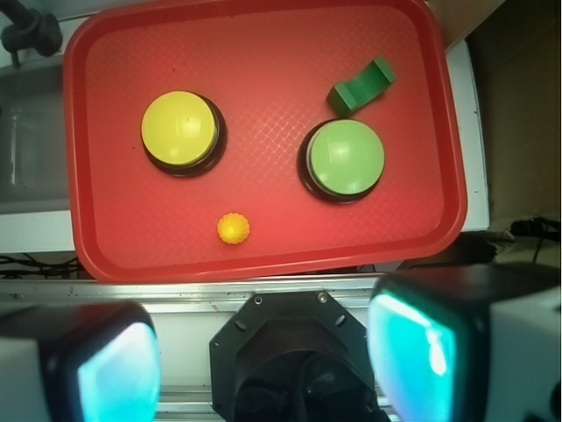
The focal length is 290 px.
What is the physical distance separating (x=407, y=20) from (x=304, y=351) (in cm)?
36.4

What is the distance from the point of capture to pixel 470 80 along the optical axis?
323 millimetres

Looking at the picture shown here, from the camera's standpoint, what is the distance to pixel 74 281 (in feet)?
0.946

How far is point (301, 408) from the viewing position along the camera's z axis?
0.190 meters

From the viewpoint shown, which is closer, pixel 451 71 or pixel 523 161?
pixel 523 161

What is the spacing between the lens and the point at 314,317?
0.261 meters

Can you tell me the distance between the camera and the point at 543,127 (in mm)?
248

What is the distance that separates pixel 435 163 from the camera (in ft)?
1.020

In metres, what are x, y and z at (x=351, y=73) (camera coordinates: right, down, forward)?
(0.092, -0.153, 0.307)

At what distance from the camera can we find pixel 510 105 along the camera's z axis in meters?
0.284

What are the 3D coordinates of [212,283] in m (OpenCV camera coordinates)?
(-0.052, 0.066, 0.279)

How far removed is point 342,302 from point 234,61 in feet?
0.896

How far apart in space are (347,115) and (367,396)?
0.249m

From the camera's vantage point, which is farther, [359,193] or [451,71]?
[451,71]

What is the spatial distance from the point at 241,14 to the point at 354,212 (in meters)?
0.247

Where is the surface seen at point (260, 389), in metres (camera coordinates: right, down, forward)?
(-0.005, 0.120, 0.195)

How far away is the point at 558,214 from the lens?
0.240 meters

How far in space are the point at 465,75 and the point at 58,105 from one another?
0.468 m

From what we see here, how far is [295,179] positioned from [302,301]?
0.400ft

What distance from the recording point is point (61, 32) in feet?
1.001
